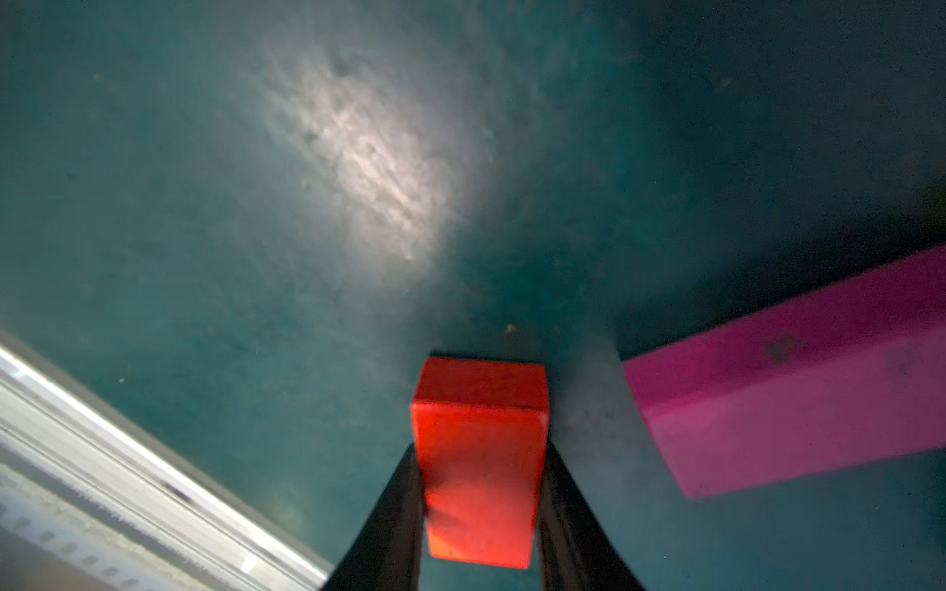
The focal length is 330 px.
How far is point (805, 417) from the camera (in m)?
0.062
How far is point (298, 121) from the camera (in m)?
0.064
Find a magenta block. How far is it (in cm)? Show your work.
Position in the image: (806, 388)
Opposite edges: (782, 303), (842, 466)
Span in the image = √((842 - 782)² + (466 - 303)²) = 174 px
True span ≈ 3.4 cm
Distance from the camera = focal length · true span / span in the image = 330 · 3.4 / 174 = 6.4 cm
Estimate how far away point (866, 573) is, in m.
0.101
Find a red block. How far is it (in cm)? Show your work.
Position in the image: (481, 403)
Opposite edges: (418, 458), (542, 467)
Span in the image = √((542 - 418)² + (467 - 458)²) = 124 px
True span ≈ 3.0 cm
Distance from the camera = focal length · true span / span in the image = 330 · 3.0 / 124 = 8.0 cm
